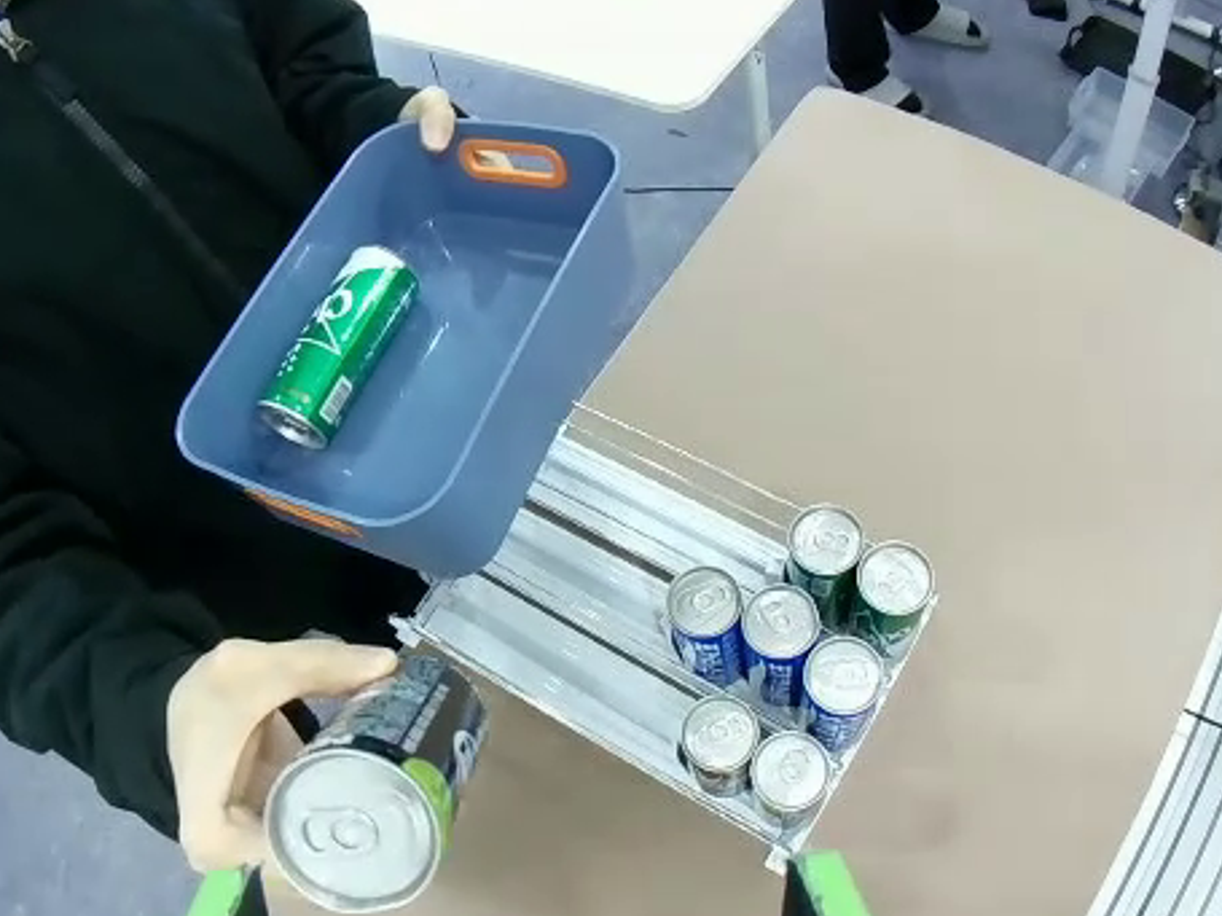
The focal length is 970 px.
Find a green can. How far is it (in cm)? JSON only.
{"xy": [337, 345], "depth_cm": 57.8}
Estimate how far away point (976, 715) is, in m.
0.694
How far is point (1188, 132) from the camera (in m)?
1.761
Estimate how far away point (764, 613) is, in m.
0.619
